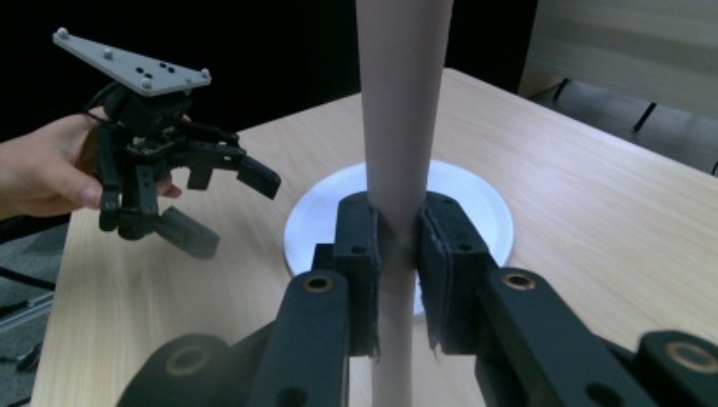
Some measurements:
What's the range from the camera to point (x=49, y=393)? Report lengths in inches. 10.7 inches.
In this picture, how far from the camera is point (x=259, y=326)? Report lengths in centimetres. 29.2 centimetres.
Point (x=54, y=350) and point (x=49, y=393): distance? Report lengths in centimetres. 4.1 centimetres.
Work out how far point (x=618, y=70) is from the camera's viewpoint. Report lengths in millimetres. 1433 millimetres.
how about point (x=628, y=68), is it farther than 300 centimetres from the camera Nope.
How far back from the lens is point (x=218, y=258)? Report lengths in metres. 0.359 metres.
